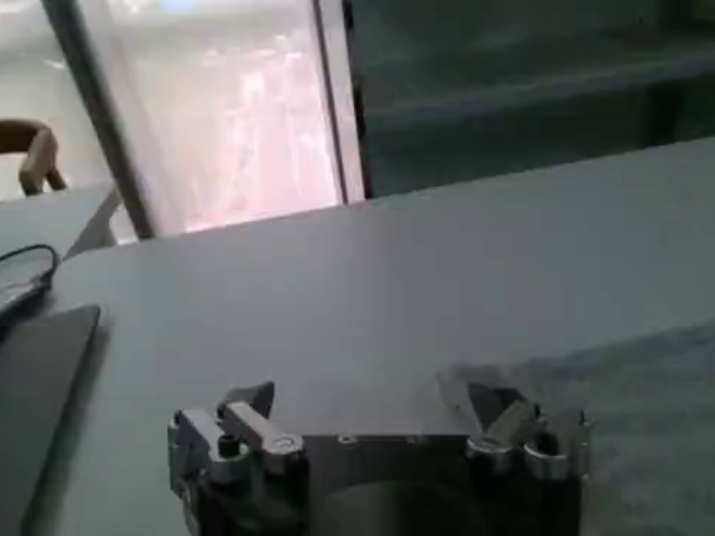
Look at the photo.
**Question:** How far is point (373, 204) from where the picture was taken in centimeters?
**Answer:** It's 46.4 cm away.

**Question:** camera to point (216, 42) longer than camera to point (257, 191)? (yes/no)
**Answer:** no

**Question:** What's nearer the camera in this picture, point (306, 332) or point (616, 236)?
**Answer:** Point (306, 332) is nearer the lens.

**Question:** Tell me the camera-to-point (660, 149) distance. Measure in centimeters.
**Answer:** It's about 48.4 cm away.

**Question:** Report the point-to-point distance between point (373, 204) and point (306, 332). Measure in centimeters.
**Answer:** I'd say 19.0 cm.

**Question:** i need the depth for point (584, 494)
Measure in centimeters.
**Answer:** About 20.0 cm from the camera.

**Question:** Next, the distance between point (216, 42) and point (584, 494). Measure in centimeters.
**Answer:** Estimated: 147.1 cm.

